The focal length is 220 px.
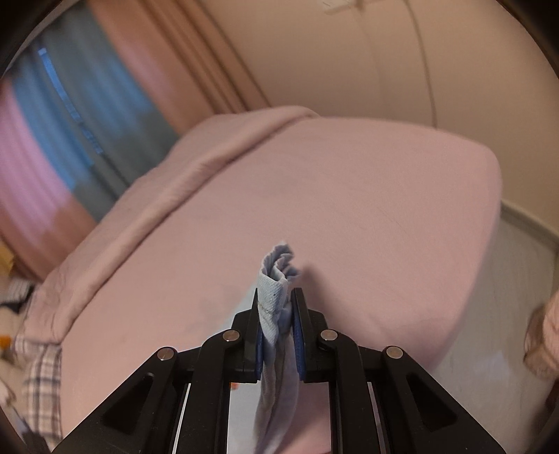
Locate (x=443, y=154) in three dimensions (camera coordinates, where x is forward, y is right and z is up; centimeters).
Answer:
(27.9, 29.3, 15.1)

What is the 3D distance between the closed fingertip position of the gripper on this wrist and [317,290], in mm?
122

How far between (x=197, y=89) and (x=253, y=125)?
920mm

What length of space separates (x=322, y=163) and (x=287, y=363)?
0.387m

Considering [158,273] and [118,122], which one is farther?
[118,122]

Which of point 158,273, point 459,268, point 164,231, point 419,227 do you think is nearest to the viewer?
point 459,268

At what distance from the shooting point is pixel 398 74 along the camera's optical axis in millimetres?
518

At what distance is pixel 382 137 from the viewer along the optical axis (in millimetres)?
386

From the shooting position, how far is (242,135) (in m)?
0.641

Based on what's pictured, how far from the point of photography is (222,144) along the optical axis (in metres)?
0.639

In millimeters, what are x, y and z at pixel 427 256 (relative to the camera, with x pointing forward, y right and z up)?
(200, 167, -20)

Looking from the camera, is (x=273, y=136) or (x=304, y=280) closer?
(x=304, y=280)

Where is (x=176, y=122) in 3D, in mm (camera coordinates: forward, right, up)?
(1166, -682, 774)

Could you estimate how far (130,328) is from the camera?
14.07 inches

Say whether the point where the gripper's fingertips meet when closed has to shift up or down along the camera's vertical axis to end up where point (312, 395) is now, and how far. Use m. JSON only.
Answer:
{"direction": "down", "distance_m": 0.112}

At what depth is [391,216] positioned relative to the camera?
0.257 meters

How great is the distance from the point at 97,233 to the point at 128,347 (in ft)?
3.184

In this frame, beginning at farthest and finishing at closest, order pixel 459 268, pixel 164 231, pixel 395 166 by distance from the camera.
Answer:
pixel 164 231 → pixel 395 166 → pixel 459 268

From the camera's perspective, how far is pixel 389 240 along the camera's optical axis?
238mm

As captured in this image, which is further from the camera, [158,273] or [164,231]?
[164,231]

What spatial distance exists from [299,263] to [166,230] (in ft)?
1.516

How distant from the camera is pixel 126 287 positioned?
0.481 m

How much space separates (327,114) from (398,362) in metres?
1.218

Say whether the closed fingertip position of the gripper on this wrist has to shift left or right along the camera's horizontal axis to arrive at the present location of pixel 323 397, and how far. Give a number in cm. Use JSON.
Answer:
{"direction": "right", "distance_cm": 4.1}

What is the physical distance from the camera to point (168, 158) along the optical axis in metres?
1.090

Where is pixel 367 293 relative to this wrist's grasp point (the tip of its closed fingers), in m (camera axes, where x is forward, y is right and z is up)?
(0.081, 0.093, -0.022)

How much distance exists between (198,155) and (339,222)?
63.4 centimetres
